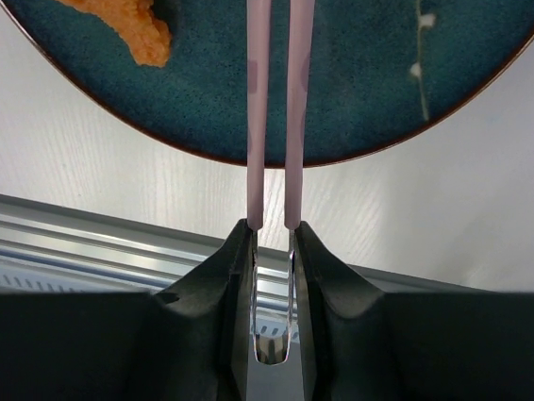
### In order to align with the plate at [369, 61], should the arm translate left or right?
Right

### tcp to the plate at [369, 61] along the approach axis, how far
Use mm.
63 mm

